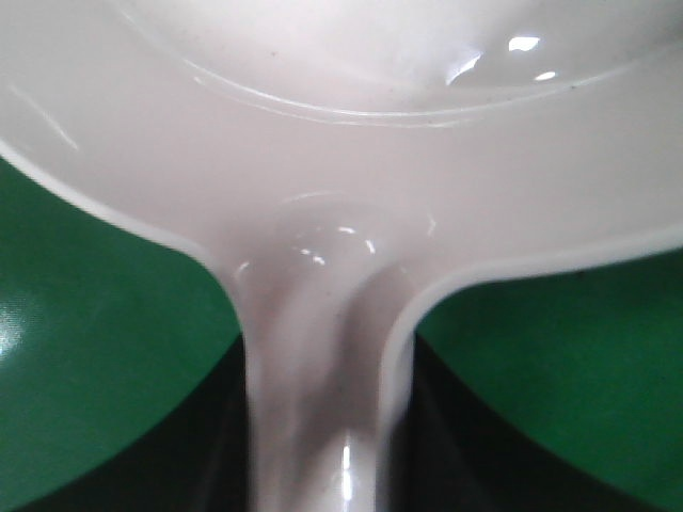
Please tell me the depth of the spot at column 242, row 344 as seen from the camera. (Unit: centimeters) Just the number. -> 10.4
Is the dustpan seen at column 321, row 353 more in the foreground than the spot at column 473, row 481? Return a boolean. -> False
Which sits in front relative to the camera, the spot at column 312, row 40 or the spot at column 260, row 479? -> spot at column 260, row 479
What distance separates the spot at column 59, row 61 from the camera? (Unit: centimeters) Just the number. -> 11.6
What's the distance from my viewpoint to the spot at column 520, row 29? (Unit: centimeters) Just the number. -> 10.8
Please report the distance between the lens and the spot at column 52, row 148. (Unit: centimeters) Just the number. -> 11.5
